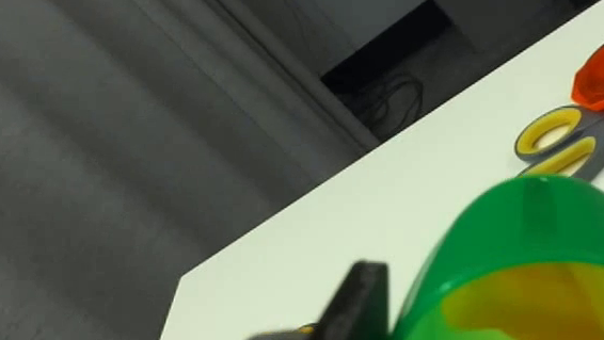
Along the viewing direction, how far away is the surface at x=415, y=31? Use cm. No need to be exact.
It's roughly 293 cm from the lens.
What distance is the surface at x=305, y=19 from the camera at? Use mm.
Looks like 3128 mm.
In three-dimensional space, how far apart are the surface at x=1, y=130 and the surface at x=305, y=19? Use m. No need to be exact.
I get 1.85 m.
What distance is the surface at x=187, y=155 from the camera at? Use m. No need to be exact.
That's 1.71 m.
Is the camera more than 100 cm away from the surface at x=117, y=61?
yep
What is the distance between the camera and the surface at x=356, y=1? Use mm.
The camera is 3035 mm from the surface at x=356, y=1.
